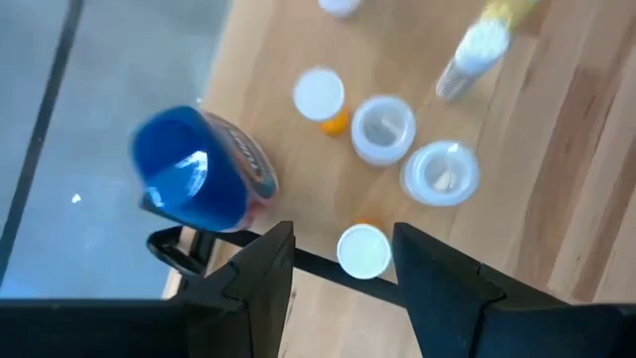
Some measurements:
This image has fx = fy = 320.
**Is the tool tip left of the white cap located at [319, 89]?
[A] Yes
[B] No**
B

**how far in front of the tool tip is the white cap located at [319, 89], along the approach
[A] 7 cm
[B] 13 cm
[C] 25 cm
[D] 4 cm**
A

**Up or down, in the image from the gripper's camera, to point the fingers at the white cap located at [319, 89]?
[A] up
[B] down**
A

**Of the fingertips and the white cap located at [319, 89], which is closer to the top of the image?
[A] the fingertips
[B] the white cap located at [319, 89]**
B

